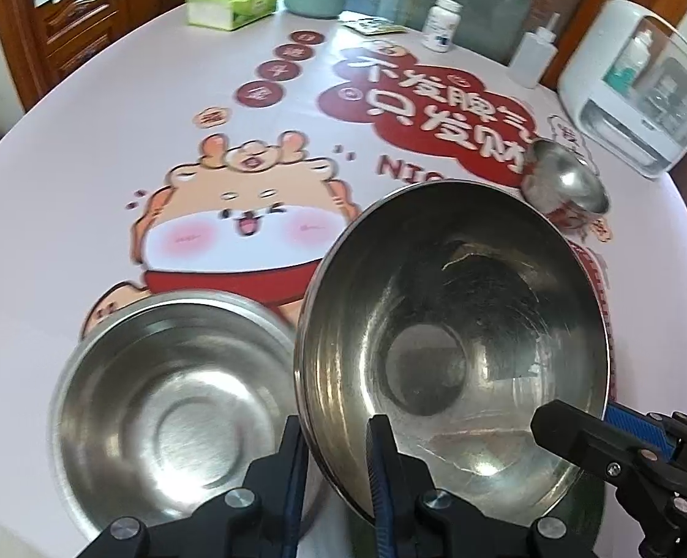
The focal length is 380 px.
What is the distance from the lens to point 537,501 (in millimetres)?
107

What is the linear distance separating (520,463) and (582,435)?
3.3 centimetres

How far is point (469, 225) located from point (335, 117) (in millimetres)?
297

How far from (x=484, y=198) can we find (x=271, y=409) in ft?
0.55

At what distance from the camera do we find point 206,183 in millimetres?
302

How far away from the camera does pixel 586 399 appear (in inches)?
4.83

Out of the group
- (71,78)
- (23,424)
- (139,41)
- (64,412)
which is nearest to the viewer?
(64,412)

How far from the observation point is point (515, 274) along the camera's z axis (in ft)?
0.48

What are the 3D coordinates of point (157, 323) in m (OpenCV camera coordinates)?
(-0.102, 0.022, 0.188)

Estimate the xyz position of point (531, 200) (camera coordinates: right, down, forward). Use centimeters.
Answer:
(19.8, -8.9, 36.1)

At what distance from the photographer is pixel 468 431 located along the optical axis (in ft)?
0.48

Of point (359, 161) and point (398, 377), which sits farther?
point (359, 161)

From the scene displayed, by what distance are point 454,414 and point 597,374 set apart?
2.60 inches

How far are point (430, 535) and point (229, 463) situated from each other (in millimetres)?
167

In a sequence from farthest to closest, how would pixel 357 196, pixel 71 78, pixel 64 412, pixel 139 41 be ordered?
1. pixel 139 41
2. pixel 71 78
3. pixel 357 196
4. pixel 64 412

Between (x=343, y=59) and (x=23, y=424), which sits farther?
(x=343, y=59)

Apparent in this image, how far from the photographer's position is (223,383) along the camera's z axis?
0.21m

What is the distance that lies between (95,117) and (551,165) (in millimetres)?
513

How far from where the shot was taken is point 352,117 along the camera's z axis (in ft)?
1.28

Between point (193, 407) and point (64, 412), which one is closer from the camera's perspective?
point (64, 412)

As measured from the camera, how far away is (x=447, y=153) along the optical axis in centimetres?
39.2

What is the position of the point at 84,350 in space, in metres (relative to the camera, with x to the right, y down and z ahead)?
(-0.138, 0.034, 0.163)

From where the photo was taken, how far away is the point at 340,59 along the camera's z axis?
1.544 feet
